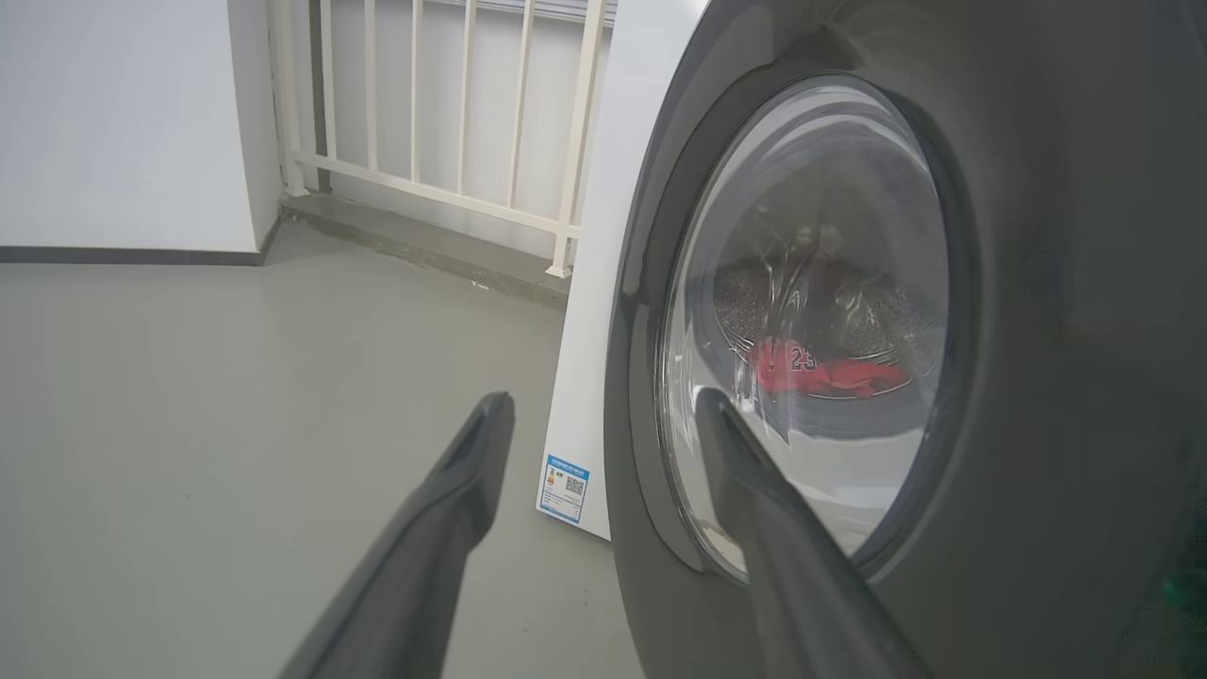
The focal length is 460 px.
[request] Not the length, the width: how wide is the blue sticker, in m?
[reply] Approx. 0.073 m
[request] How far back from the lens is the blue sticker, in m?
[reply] Approx. 0.703 m
